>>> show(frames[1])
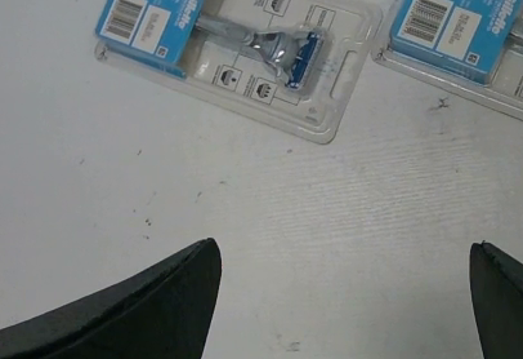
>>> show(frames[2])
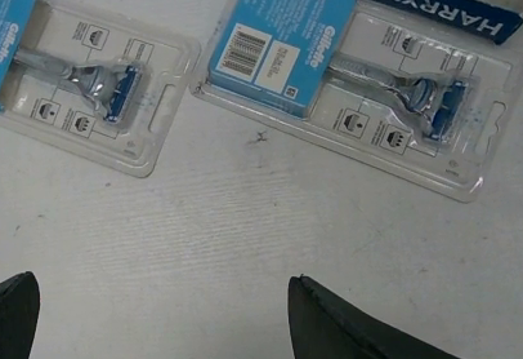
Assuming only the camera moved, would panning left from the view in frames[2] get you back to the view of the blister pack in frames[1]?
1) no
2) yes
2) yes

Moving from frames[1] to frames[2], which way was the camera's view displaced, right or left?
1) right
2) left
1) right

